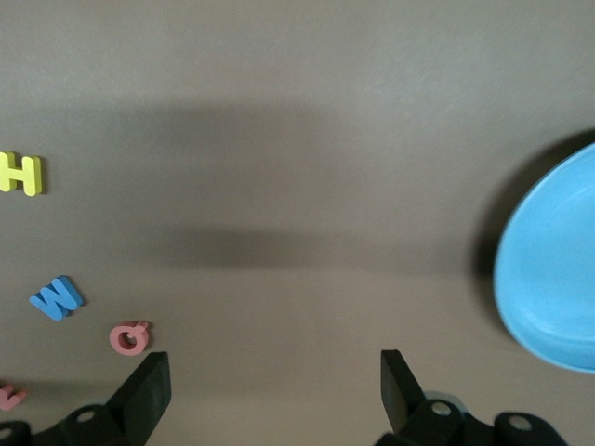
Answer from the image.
**Question:** If the gripper moves 0.19 m in the direction it points, is it still short of the blue plate at column 553, row 269, or not? Reply YES or NO.
**Answer:** NO

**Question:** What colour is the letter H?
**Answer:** Yellow

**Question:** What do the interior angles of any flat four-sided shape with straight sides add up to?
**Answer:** They add up to 360 degrees.

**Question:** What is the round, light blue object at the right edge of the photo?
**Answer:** It is a plate or shallow bowl.

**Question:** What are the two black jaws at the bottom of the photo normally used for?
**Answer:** Gripping and holding objects

